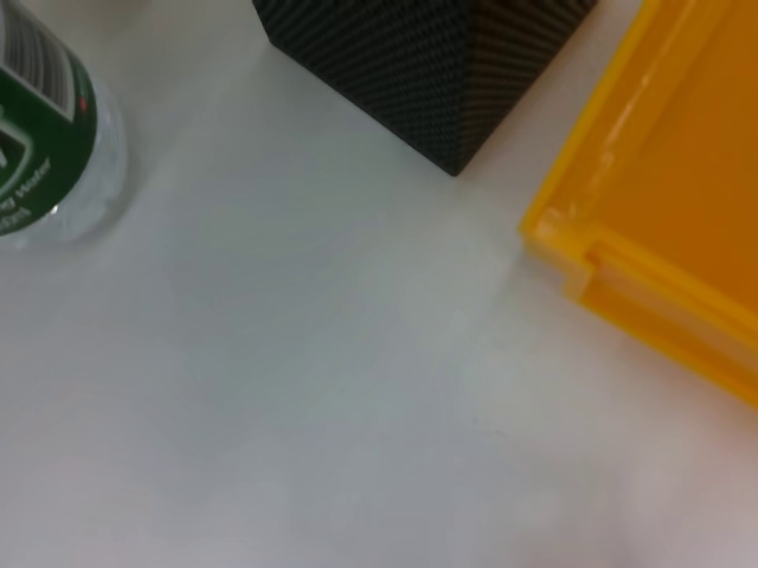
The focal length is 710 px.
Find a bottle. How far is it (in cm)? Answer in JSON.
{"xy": [47, 131], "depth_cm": 16.5}
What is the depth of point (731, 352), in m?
0.15
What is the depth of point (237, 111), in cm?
21.4
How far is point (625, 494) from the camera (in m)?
0.19
